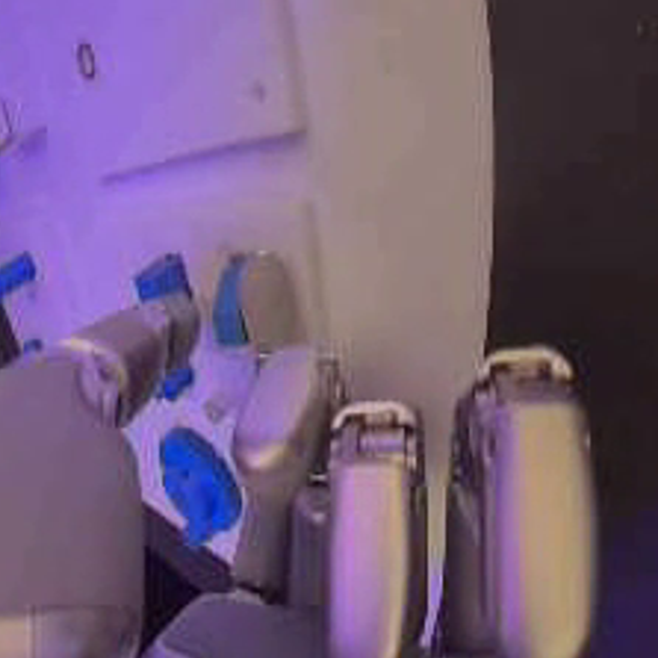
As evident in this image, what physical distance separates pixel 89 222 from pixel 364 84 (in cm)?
14.6

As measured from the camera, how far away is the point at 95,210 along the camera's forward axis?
0.17 metres

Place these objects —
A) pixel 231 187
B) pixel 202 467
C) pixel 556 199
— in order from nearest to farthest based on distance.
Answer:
pixel 556 199, pixel 231 187, pixel 202 467

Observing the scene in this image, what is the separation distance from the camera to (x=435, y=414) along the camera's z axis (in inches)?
5.18

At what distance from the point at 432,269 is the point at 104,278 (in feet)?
0.53

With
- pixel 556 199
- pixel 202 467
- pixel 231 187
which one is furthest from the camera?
pixel 202 467

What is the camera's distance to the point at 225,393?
0.576 ft

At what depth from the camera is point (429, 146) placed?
0.10m

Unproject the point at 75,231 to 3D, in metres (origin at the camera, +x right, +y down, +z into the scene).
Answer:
(-0.133, -0.045, 0.182)

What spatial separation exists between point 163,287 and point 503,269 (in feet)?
0.38

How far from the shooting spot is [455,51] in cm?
9.0

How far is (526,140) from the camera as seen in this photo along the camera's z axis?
3.62 inches

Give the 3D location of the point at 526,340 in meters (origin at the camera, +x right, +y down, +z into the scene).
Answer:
(0.057, 0.002, 0.110)

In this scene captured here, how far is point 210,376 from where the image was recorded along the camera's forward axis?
17.6 centimetres

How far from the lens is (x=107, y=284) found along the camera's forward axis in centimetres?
18.4

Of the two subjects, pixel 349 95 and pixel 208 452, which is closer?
pixel 349 95

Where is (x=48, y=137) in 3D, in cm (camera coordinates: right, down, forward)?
(-13.7, -8.3, 16.1)

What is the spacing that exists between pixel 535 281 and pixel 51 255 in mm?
245

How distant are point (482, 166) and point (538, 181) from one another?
1.5 centimetres

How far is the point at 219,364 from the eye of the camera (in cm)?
16.9

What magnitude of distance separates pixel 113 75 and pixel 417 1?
0.11m

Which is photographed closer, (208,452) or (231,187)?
(231,187)

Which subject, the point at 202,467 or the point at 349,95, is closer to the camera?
the point at 349,95
